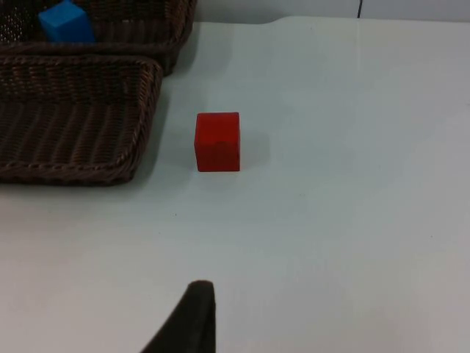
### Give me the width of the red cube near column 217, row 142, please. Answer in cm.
4.9 centimeters.

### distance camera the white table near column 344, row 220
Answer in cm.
46.8 centimeters.

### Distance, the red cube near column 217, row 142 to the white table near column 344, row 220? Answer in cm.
15.9 centimeters.

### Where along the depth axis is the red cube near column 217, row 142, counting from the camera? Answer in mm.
482 millimeters.

